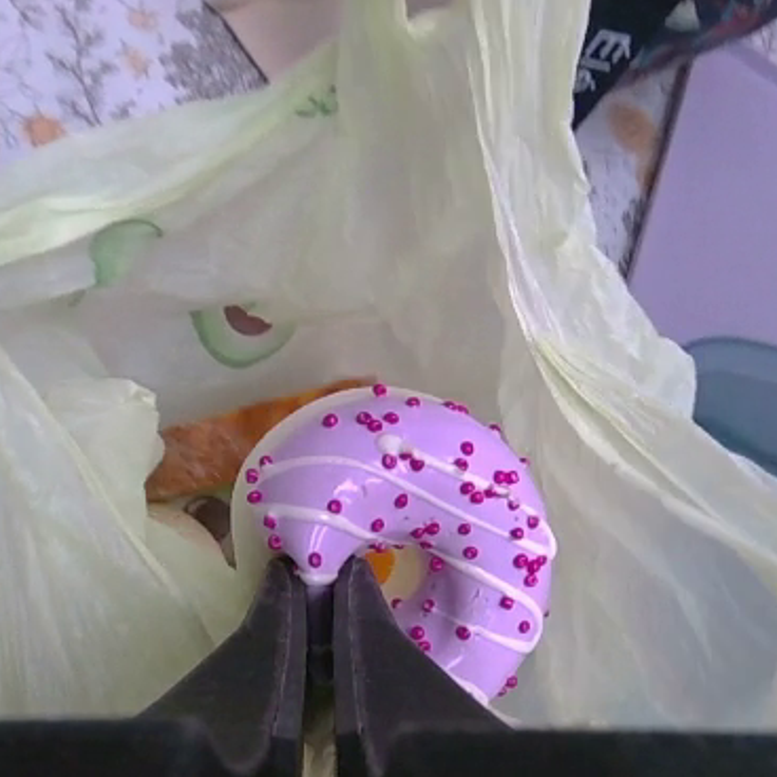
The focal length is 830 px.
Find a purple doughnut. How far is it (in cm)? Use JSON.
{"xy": [376, 465], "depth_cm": 13.6}
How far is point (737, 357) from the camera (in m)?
0.38
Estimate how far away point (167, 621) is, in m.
0.14
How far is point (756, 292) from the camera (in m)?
0.51
